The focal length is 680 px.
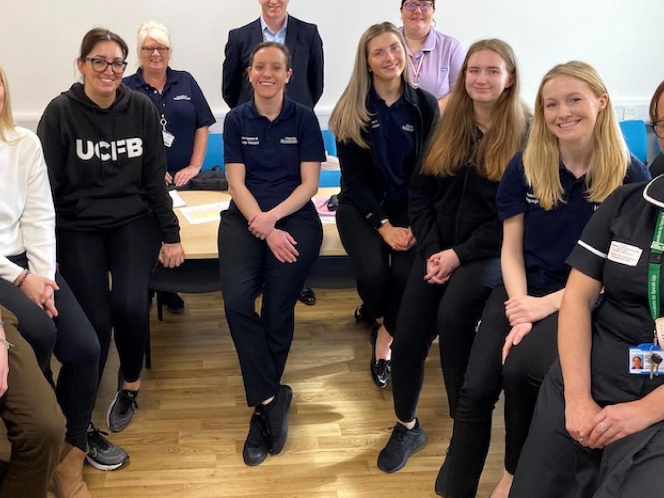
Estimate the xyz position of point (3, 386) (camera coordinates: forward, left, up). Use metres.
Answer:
(1.84, 0.92, -0.38)

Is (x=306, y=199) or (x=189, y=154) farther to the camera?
(x=189, y=154)

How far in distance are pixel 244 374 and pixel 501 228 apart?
3.57 feet

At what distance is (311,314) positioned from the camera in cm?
379

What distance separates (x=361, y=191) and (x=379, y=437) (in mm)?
981

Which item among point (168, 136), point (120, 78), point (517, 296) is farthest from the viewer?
point (168, 136)

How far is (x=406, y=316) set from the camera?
8.12 feet

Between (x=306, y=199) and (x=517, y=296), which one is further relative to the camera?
(x=306, y=199)

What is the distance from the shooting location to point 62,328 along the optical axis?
2239 mm

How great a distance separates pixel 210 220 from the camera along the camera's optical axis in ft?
9.76

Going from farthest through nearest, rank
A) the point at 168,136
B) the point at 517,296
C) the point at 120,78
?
the point at 168,136, the point at 120,78, the point at 517,296

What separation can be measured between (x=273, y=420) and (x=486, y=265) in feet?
3.20

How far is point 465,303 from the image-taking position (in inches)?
92.9

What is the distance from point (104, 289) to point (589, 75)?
71.2 inches

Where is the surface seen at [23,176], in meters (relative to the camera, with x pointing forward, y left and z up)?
(2.32, 1.08, 0.25)

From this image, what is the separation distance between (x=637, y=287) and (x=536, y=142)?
2.25 feet

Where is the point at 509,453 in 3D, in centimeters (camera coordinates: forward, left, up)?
(212, -54, -62)

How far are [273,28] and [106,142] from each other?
1650mm

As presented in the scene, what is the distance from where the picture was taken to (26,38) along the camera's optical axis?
4741 millimetres

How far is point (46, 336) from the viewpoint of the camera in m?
2.14

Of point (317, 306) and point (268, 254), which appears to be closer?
point (268, 254)

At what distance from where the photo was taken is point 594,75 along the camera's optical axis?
214 centimetres

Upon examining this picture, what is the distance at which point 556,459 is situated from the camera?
1.71m
